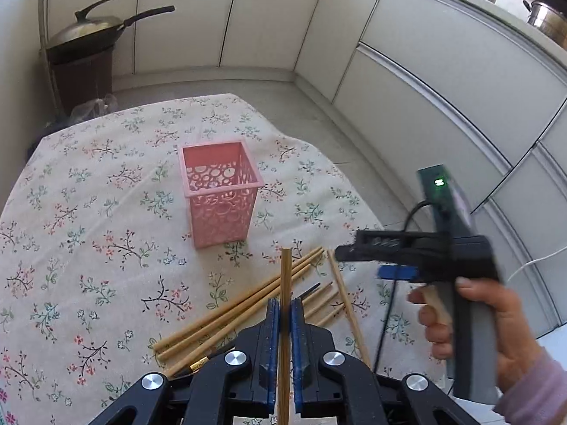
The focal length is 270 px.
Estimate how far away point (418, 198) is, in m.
0.80
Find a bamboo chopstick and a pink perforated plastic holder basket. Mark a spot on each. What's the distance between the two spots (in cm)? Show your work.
Bamboo chopstick: pixel (359, 344), depth ≈ 29.0 cm
Pink perforated plastic holder basket: pixel (220, 174), depth ≈ 29.6 cm
Gap across the image ≈ 25.7 cm
Depth gap = 29.6 - 29.0 = 0.6 cm
Distance = √(gap across the image² + depth gap²) = √(25.7² + 0.6²) = 25.7 cm
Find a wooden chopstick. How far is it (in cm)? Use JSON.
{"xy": [285, 295], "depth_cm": 13.1}
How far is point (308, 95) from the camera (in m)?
1.20
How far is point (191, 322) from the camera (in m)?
0.26
